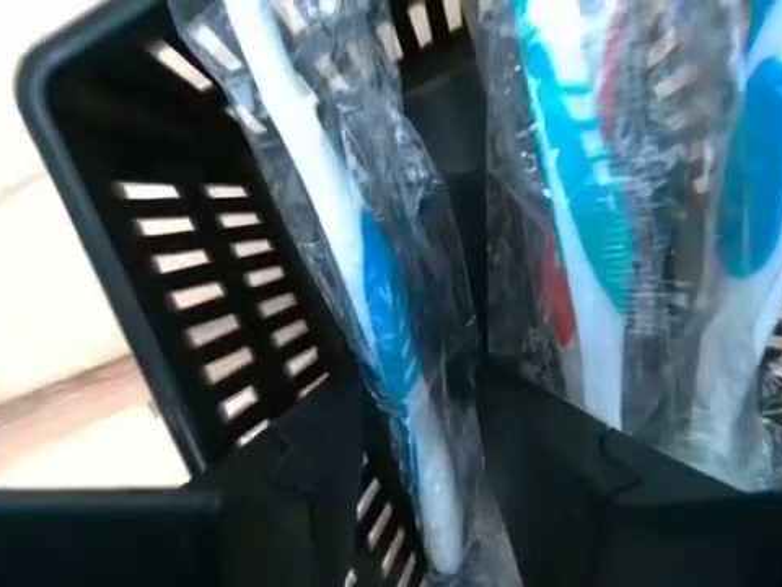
Which one's closer to my fingers, the wrapped toothbrush at <396, 341> or the black basket at <160, 245>? Return JSON. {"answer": "wrapped toothbrush"}
